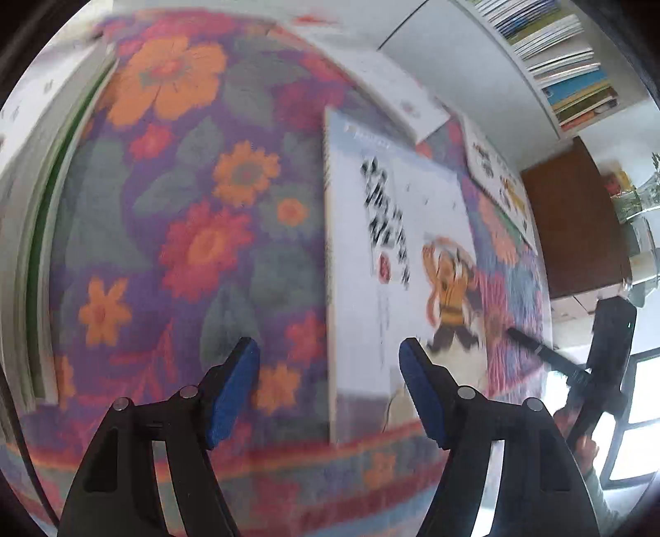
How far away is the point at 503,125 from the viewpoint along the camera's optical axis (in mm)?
404

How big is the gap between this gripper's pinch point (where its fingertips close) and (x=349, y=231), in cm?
6.6

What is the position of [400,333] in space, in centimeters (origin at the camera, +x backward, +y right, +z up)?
(-15.3, 4.6, -3.6)

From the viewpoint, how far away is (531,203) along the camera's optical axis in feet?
1.634

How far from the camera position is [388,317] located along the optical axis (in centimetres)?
15.1

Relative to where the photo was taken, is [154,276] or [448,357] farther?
[448,357]

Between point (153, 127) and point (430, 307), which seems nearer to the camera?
point (153, 127)

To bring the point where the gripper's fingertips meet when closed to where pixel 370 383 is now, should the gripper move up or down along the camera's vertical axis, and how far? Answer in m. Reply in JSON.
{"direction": "down", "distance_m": 0.027}

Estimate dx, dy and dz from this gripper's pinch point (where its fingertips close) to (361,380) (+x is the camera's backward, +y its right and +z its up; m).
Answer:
(-0.002, 0.019, -0.023)

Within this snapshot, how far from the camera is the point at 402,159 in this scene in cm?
20.0

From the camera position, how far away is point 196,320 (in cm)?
10.0

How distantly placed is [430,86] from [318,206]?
0.414 m

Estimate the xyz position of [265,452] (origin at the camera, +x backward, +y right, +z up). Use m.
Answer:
(-0.099, -0.030, -0.085)

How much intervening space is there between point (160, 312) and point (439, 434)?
11.7cm

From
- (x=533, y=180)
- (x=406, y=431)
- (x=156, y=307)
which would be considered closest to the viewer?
(x=156, y=307)

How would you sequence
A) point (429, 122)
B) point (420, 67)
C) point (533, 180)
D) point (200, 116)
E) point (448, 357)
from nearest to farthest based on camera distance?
1. point (200, 116)
2. point (448, 357)
3. point (429, 122)
4. point (420, 67)
5. point (533, 180)

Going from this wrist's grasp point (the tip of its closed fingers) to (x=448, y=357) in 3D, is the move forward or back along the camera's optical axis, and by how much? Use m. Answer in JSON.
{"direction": "forward", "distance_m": 0.041}

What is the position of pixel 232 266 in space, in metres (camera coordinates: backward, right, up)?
(-0.114, -0.044, 0.004)

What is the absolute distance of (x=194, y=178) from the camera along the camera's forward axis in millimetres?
112

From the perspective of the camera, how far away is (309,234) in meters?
0.138

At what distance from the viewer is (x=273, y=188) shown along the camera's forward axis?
13.3 centimetres

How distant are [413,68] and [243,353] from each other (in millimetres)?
497

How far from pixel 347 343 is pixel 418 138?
211 mm

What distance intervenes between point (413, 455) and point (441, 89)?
553mm

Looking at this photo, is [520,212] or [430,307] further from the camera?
[520,212]

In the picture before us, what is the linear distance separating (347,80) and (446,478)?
0.952 feet

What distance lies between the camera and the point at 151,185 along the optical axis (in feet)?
0.326
